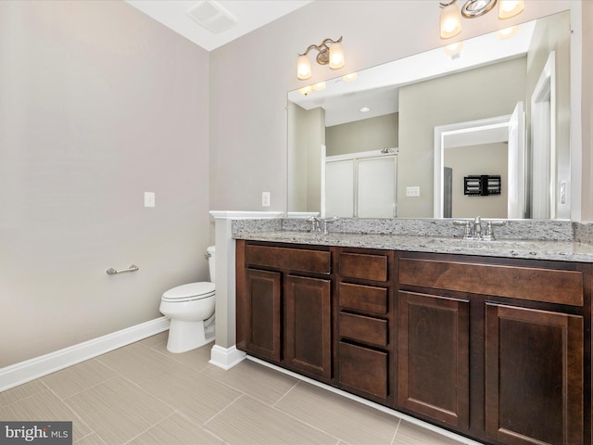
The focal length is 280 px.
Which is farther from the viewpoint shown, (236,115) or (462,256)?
(236,115)

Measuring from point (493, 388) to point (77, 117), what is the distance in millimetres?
2734

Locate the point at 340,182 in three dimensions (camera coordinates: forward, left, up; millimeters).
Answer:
(2105, -326, 299)

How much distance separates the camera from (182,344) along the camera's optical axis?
2.08 metres

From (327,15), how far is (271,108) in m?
0.78

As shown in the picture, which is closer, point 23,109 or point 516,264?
point 516,264

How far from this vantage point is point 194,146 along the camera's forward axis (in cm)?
268

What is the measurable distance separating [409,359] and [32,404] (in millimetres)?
1913

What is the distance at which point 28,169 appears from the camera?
1.71m

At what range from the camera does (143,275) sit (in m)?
2.31

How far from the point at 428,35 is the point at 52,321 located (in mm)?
2978

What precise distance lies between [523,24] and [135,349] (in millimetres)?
3159

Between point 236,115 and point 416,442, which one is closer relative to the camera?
point 416,442

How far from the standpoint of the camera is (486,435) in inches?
43.7

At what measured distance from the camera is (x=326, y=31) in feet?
6.86

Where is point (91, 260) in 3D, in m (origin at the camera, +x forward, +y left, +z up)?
(2.00, 1.45, -0.26)

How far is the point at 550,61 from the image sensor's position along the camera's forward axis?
146 centimetres

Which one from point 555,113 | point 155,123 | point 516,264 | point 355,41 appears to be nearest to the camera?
point 516,264

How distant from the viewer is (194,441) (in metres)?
1.24

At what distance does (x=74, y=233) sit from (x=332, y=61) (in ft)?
6.95

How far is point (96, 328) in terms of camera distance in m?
2.04

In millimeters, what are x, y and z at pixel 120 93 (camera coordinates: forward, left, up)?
(2146, 1328, 977)

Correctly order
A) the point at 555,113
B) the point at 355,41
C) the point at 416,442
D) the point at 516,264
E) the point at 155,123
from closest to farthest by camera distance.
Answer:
the point at 516,264, the point at 416,442, the point at 555,113, the point at 355,41, the point at 155,123
